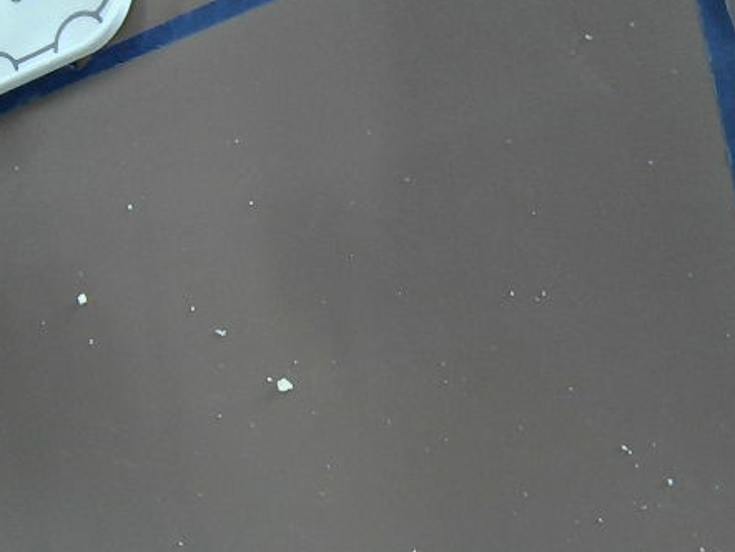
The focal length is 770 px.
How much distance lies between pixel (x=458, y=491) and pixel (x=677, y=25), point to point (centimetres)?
18.3
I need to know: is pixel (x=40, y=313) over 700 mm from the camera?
no
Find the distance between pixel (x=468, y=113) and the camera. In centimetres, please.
28.7
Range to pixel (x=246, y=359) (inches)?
13.1
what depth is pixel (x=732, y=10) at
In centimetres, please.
24.8
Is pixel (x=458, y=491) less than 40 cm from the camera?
yes
